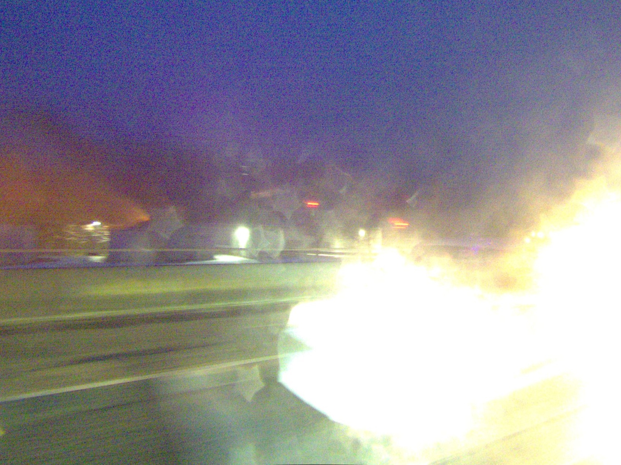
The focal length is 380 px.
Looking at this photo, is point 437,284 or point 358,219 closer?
point 437,284

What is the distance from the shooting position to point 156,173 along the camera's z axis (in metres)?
42.4

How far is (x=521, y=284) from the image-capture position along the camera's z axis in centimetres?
305

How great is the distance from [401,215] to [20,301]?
9333 mm

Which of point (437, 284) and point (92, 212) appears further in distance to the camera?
point (92, 212)

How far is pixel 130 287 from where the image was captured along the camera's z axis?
7.06 meters

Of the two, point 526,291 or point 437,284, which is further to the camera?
point 437,284

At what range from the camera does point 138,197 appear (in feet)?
139

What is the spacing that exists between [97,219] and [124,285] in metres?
36.9

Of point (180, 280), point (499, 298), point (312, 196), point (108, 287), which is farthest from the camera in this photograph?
point (312, 196)

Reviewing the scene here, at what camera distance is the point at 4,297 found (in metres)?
6.19

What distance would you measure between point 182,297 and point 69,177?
132ft

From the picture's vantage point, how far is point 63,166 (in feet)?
128

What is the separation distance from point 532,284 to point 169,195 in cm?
4433

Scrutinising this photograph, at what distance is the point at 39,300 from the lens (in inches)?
252

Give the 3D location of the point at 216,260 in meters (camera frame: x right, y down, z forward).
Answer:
(-1.91, 0.56, 7.84)

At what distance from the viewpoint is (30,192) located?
121ft

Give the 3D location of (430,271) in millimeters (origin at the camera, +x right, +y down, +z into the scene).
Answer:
(1511, 471, 4777)

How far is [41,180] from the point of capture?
3947 cm

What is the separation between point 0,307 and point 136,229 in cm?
2930

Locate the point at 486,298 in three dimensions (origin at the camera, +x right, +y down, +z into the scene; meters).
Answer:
(1.48, 0.54, 3.19)

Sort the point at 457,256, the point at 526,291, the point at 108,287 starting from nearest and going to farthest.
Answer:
the point at 526,291, the point at 457,256, the point at 108,287

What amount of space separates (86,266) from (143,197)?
37.8 meters
